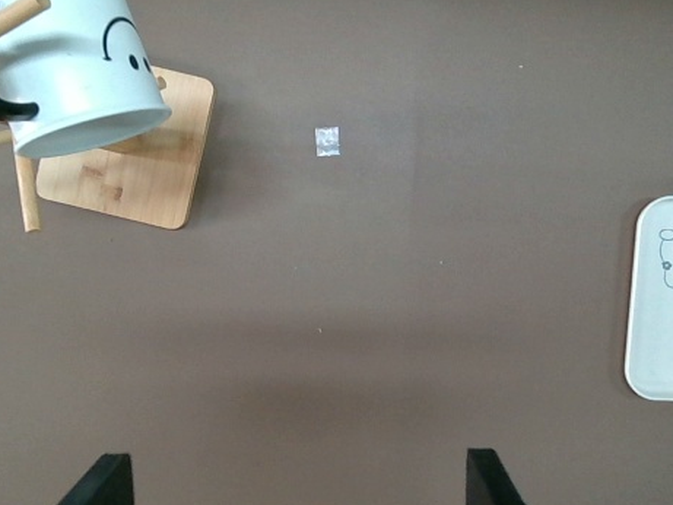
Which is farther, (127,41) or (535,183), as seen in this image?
(535,183)

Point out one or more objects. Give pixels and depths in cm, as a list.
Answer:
- small scrap [329,140]: 59.3 cm

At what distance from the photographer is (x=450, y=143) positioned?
1.947 feet

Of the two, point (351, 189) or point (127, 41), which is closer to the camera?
point (127, 41)

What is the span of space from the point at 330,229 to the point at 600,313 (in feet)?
1.00

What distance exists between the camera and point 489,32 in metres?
0.58

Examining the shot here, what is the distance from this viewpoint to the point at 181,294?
606 millimetres

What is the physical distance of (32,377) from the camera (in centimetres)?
61.3

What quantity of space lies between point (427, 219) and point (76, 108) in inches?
14.90

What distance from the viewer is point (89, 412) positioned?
0.62 m

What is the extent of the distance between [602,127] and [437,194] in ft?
0.62

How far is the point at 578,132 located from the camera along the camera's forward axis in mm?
592

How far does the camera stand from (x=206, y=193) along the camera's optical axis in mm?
598

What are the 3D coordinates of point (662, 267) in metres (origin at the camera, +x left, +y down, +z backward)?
(-0.349, 0.016, -0.600)

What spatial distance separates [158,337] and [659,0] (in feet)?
2.09

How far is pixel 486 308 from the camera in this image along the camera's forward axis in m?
0.61

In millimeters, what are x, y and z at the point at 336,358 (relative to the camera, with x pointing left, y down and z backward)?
(0, 114, -611)
